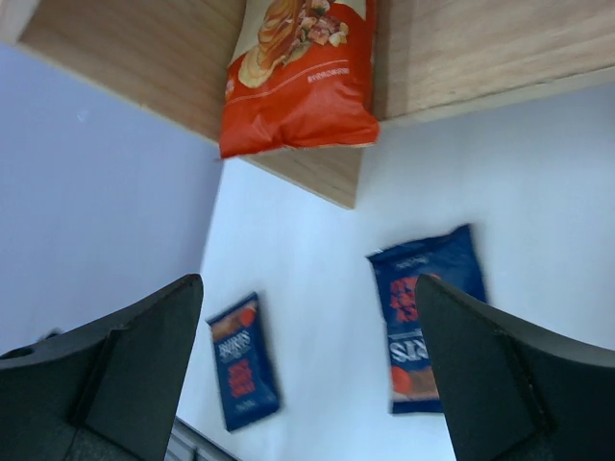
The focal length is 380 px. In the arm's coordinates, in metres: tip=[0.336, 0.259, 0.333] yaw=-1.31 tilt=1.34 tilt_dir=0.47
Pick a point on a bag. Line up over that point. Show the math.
Bag: at (300, 69)
Where the gripper would land: (526, 343)
Gap right in the picture ≈ -0.050 m
Gap up in the picture ≈ 0.184 m
Picture right, in the arm's axes = (cos(yaw), sin(yaw)) = (cos(-1.31), sin(-1.31)) = (0.258, -0.966)
Picture up, in the arm's axes = (-sin(yaw), cos(yaw)) = (0.966, 0.258)
Move = gap right · picture right + gap up · picture up = -0.050 · (0.258, -0.966) + 0.184 · (0.966, 0.258) = (0.165, 0.096) m
New position = tip + move = (0.336, 0.259) + (0.165, 0.096) = (0.501, 0.355) m
Distance to move = √(0.165² + 0.096²) = 0.191 m
Already lined up (within 0.02 m)? 0.191 ≥ 0.02, so no
